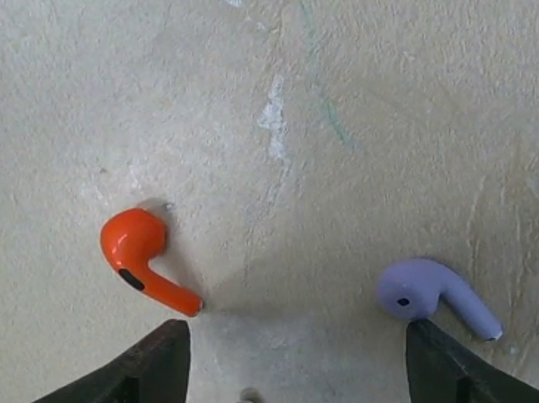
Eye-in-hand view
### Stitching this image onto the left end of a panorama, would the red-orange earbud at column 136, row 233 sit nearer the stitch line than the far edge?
no

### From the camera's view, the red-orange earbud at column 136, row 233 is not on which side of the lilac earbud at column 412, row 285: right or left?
right

